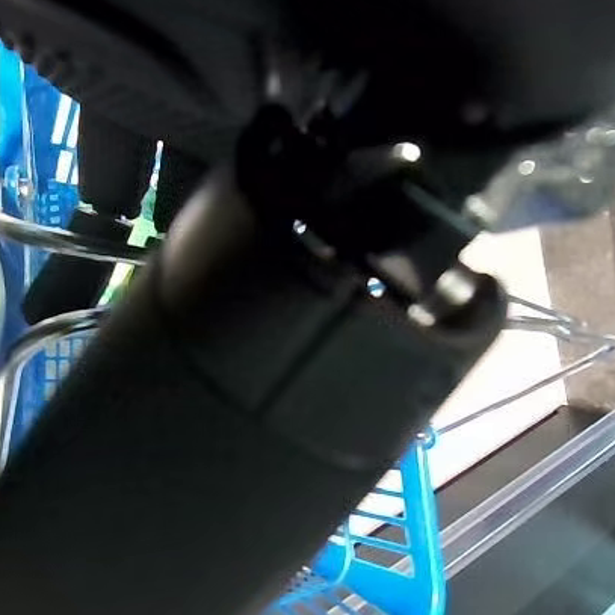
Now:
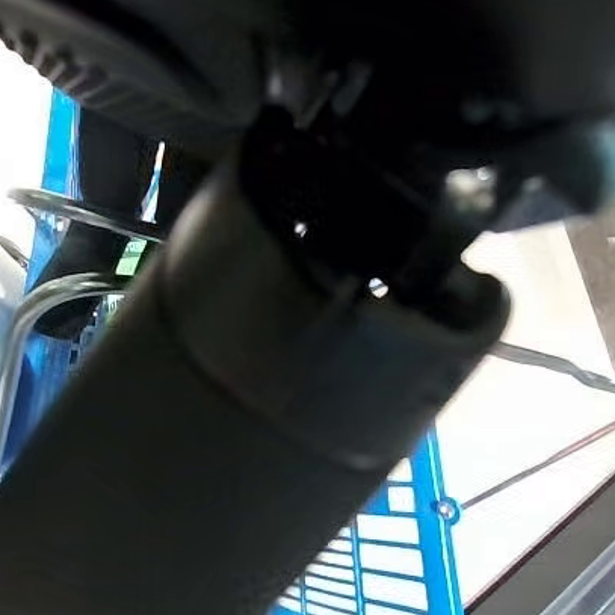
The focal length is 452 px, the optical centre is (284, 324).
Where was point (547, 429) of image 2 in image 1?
[485, 375]
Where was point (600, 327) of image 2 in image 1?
[549, 288]
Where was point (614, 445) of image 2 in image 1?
[545, 396]
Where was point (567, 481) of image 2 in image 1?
[495, 421]
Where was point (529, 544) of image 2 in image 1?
[453, 471]
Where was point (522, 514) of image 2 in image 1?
[450, 445]
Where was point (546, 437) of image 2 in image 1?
[482, 381]
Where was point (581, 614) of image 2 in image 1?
[484, 527]
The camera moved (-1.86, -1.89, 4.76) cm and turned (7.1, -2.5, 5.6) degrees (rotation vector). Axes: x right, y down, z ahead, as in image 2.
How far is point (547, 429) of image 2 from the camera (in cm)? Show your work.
In image 1: (485, 375)
Lens distortion: small
With the camera's turn undone = (485, 375) rotated by (-7.1, 2.5, -5.6) degrees = (520, 413)
Parallax in x = 520 - 547 = -27 px
Pixels from centre = 520 - 284 = 236 px
Depth = (focal length · move right - pixels from centre · move ahead) / parallax = (452 · (-1.86) - 236 · 4.76) / (-27) = (-840.72 - 1123.36) / (-27) = -1964.08 / (-27) = 72.7 cm
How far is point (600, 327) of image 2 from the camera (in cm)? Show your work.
In image 1: (549, 288)
Lens distortion: small
With the camera's turn undone = (549, 288) rotated by (-7.1, 2.5, -5.6) degrees = (572, 317)
Parallax in x = 572 - 600 = -28 px
Pixels from centre = 572 - 284 = 288 px
Depth = (focal length · move right - pixels from centre · move ahead) / parallax = (452 · (-1.86) - 288 · 4.76) / (-28) = (-840.72 - 1370.88) / (-28) = -2211.6 / (-28) = 79.0 cm
